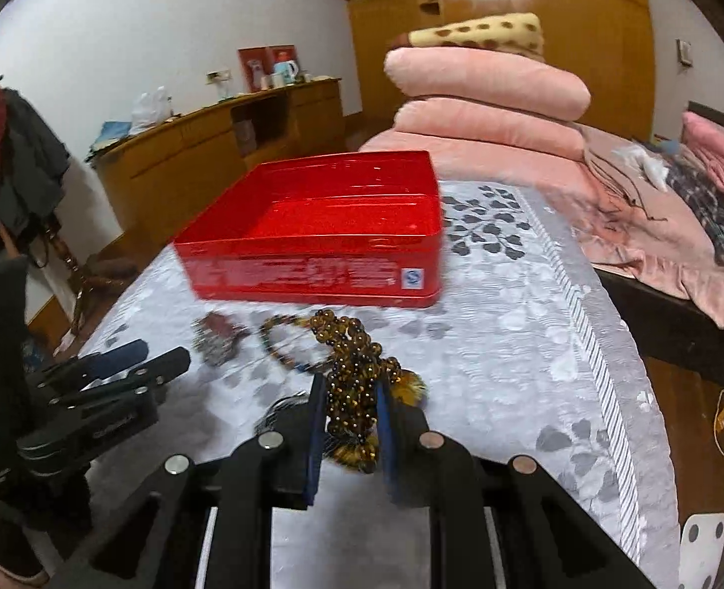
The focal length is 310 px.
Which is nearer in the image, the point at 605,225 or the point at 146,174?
the point at 605,225

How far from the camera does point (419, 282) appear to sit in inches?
9.18

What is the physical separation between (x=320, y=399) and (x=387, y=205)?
34.1 cm

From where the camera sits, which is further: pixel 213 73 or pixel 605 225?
pixel 213 73

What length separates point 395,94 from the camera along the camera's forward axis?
3.263m

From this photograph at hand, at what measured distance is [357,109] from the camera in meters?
3.551

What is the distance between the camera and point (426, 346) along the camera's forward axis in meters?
0.219

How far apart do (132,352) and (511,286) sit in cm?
33.0

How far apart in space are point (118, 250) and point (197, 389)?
190.3cm

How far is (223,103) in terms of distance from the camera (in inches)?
57.47

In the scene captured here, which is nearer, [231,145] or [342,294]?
[342,294]

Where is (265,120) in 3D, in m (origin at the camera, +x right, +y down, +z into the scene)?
(-0.709, -1.319, 1.981)

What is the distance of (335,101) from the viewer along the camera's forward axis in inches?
95.21

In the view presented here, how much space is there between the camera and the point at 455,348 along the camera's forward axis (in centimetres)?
21.5

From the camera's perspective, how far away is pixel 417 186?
40.2cm

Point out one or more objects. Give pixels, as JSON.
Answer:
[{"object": "brown bead necklace", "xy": [355, 365]}]

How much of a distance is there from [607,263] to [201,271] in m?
0.885

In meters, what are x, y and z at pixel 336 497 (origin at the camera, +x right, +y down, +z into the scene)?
(-0.013, 0.111, 0.142)
